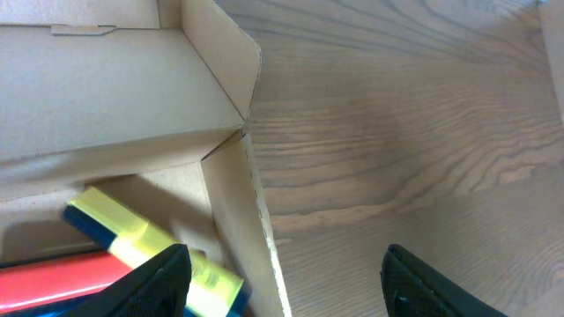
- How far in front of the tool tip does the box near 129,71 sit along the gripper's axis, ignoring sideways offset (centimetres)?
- 9.3 centimetres
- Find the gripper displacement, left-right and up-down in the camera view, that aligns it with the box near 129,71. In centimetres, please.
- Left: 8.6 centimetres; up: 4.6 centimetres
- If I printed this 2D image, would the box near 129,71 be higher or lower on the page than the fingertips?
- Higher
